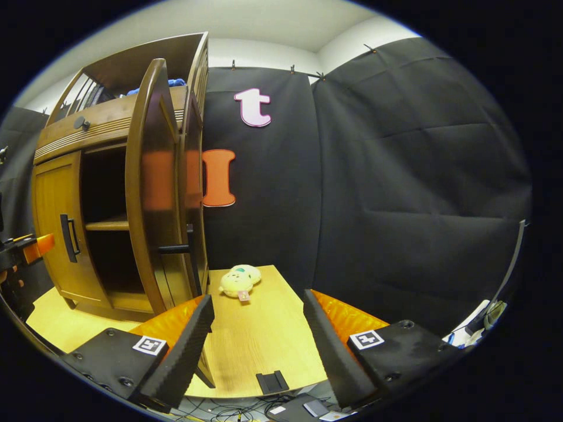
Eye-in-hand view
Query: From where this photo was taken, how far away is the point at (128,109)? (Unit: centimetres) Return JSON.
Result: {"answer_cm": 26.1}
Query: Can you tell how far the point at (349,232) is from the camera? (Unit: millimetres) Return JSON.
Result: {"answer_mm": 886}
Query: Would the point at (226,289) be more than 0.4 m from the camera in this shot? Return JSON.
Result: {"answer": true}
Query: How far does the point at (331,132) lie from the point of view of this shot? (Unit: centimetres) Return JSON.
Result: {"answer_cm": 92.1}
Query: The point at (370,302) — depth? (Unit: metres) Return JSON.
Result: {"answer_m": 0.749}
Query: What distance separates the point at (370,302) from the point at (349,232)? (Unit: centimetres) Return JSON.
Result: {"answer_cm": 42.0}
